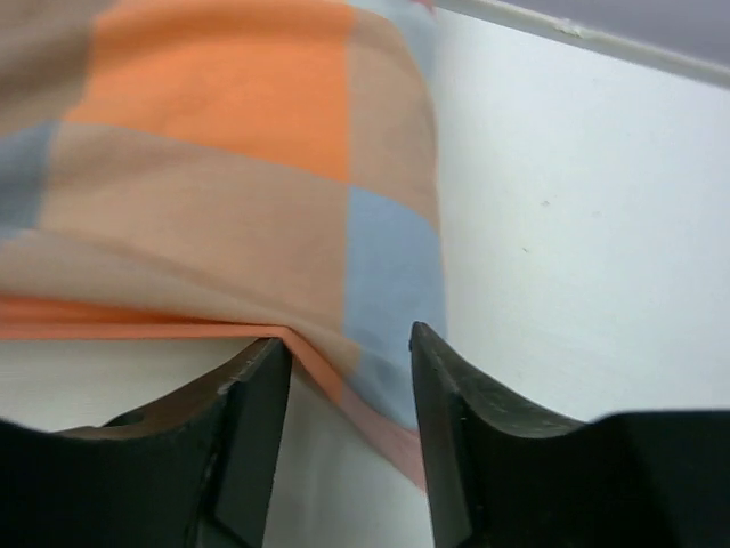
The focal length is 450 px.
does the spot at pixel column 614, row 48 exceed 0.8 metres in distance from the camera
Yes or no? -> No.
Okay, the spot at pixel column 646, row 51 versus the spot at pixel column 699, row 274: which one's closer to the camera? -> spot at pixel column 699, row 274
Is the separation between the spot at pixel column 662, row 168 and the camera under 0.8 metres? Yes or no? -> Yes.
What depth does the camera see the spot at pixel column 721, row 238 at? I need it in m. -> 0.378
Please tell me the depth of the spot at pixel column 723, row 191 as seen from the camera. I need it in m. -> 0.397
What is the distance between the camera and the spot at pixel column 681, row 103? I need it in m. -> 0.438
